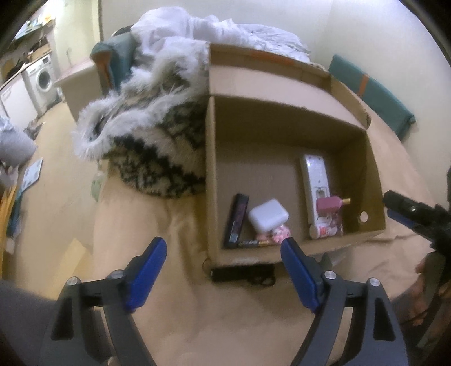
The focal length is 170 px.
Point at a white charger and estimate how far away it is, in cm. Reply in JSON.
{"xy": [270, 215], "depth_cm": 23.5}
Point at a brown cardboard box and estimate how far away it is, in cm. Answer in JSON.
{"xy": [274, 108], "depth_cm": 19.8}
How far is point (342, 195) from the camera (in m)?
0.290
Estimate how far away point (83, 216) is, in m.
0.667
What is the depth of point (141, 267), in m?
0.074
